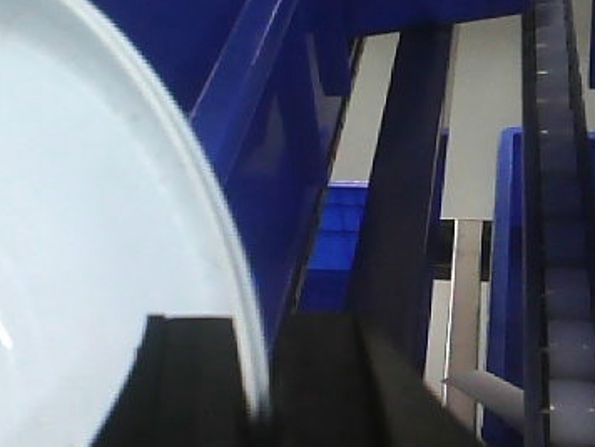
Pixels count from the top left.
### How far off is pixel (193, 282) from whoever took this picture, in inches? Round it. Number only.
5

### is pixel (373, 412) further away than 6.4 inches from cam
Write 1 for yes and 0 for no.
0

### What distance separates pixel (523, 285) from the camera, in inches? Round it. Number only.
19

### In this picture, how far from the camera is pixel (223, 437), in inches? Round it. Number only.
4

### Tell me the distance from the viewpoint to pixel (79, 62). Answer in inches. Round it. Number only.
6

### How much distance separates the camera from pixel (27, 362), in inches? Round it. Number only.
6

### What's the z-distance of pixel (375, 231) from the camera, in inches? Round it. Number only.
19

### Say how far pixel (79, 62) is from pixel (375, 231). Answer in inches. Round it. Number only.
14

